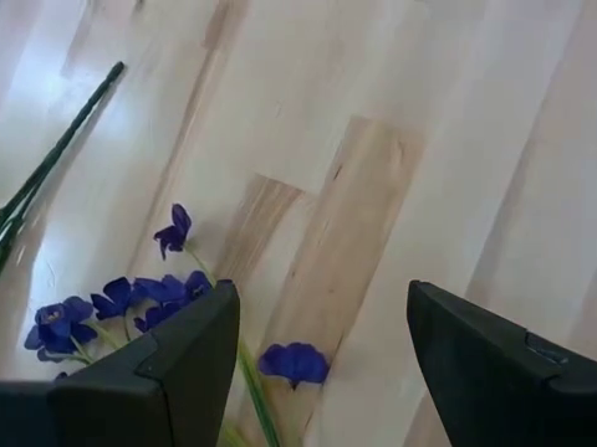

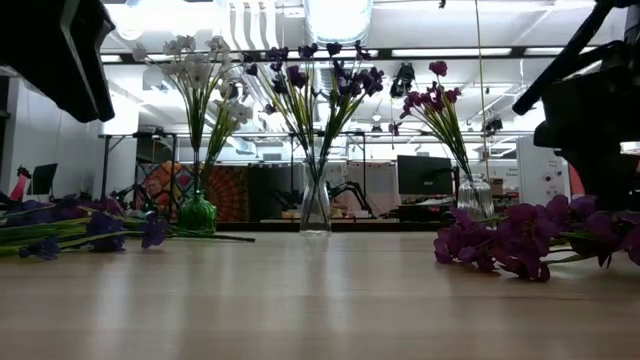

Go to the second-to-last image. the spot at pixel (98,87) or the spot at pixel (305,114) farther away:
spot at pixel (98,87)
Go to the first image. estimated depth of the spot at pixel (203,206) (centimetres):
24.2
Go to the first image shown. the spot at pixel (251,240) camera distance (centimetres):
23.1
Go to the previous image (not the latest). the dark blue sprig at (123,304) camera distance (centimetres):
23.5
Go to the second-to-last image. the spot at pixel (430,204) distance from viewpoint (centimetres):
20.5
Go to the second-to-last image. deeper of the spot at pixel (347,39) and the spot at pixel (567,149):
spot at pixel (347,39)
